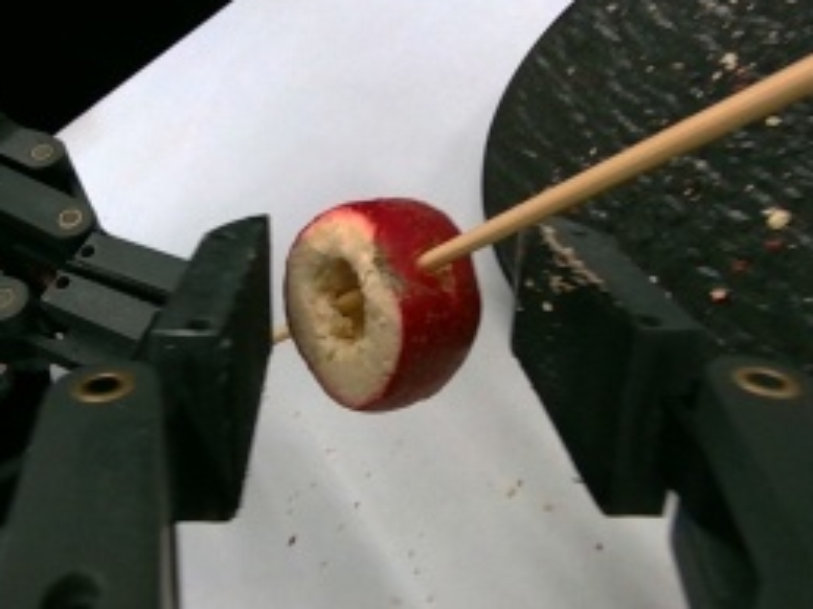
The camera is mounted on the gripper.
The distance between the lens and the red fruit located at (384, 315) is 9 cm.
